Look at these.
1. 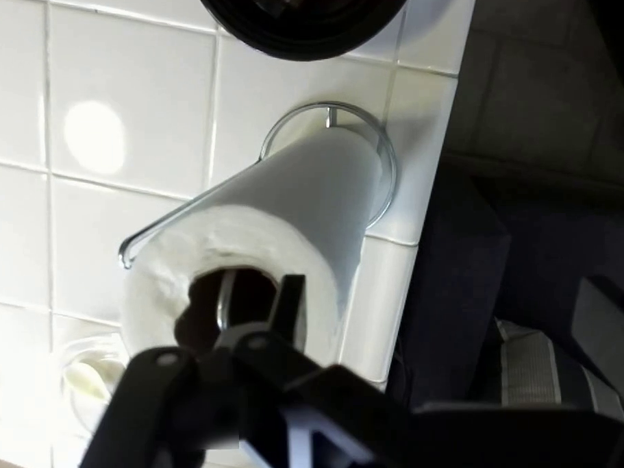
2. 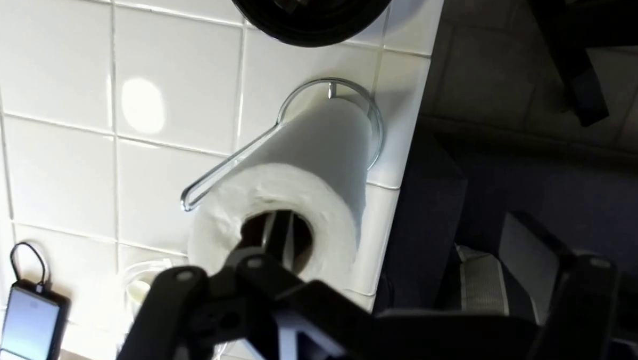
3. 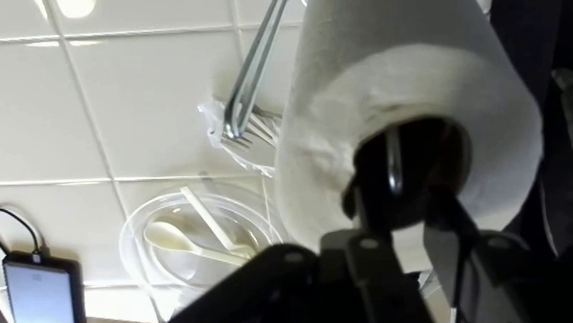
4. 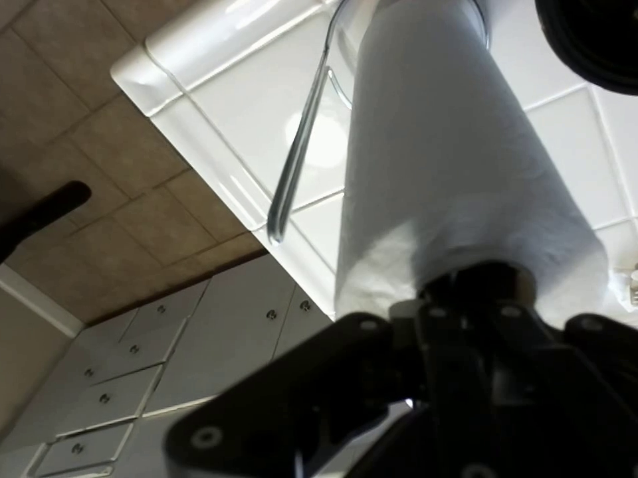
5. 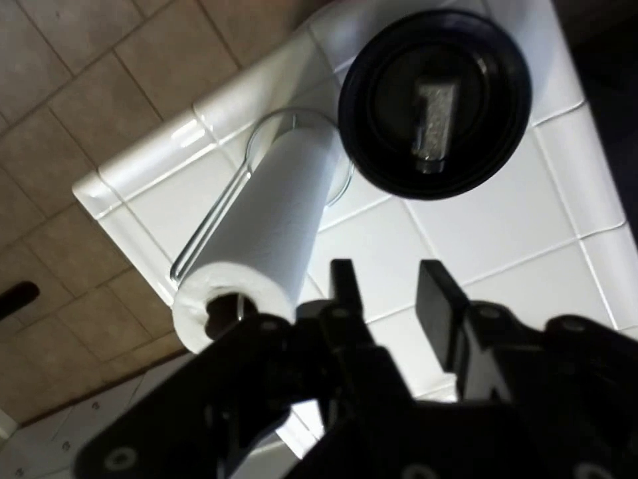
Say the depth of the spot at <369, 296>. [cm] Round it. 65
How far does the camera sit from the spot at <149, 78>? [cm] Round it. 146
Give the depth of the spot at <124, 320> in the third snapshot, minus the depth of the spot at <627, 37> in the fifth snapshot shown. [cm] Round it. -38
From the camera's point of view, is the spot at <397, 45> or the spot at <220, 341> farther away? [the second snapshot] spot at <397, 45>
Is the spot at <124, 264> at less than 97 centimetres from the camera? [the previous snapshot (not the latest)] nope
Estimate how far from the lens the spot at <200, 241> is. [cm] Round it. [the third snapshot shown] 57
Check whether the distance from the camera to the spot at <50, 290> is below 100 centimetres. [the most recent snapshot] nope
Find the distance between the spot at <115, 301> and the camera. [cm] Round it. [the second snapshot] 58
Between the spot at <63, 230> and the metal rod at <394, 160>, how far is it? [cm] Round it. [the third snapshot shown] 51
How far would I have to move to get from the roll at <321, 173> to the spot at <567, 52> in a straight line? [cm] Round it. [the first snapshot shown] 118
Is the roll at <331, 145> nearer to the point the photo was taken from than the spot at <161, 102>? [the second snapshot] yep
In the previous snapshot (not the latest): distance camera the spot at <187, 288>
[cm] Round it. 204
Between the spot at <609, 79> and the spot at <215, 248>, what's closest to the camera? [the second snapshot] spot at <215, 248>
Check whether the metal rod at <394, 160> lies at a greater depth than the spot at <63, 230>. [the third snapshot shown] nope
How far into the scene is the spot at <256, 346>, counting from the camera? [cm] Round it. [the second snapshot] 11
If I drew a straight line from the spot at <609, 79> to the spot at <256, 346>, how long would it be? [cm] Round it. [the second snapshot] 148
